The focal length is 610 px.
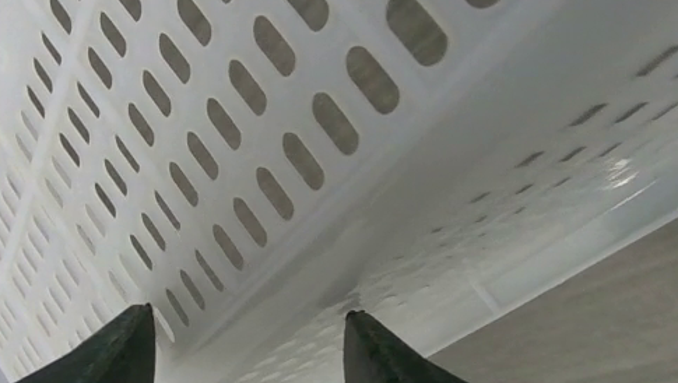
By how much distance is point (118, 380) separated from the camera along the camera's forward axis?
0.329 ft

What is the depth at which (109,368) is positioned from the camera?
3.77 inches

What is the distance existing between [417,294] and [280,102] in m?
0.084

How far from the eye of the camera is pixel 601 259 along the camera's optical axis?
0.180 metres

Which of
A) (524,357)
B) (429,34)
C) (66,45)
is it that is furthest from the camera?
(524,357)

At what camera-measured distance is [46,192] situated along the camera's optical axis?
0.153 m

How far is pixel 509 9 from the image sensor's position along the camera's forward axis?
0.259 ft

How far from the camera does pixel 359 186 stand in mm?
100

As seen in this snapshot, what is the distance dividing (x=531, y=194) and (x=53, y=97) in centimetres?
10.8

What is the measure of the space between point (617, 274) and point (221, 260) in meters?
0.116

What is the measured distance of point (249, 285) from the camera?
0.122 meters

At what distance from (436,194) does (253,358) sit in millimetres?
68

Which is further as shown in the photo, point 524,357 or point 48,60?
point 524,357

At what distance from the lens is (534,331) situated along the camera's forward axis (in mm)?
199

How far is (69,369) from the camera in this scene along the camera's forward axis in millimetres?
94

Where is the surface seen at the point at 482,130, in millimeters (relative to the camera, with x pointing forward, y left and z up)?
(91, -20, 8)

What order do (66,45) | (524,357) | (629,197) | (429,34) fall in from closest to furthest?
(429,34) < (66,45) < (629,197) < (524,357)

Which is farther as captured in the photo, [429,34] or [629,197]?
[629,197]

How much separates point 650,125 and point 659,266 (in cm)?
6.1

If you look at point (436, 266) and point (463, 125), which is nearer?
point (463, 125)

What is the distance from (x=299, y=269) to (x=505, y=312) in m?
0.106

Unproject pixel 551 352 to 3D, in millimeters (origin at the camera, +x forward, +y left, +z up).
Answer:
(198, -67, -52)

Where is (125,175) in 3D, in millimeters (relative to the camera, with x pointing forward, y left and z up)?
(132, 48, 4)
